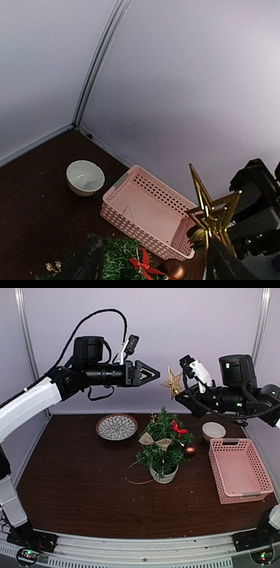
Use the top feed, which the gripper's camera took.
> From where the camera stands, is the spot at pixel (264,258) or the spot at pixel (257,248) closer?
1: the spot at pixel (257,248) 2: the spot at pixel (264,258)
1
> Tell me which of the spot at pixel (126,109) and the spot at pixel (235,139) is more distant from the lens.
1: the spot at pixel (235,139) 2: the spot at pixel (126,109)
2
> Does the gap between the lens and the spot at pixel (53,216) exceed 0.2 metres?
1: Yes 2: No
1
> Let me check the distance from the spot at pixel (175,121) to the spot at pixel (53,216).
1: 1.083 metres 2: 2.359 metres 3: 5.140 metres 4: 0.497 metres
4
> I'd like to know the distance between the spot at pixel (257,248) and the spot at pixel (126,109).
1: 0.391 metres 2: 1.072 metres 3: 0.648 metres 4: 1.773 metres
3
